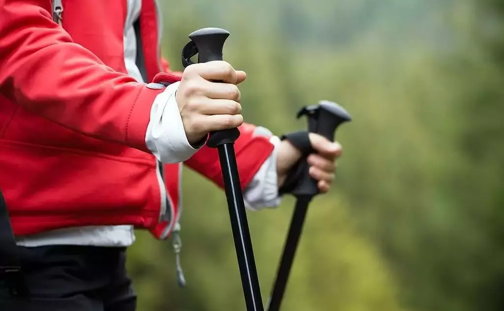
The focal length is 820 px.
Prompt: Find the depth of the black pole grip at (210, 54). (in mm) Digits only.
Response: 982

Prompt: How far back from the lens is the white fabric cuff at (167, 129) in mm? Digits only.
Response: 940

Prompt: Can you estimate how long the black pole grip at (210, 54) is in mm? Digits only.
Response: 140

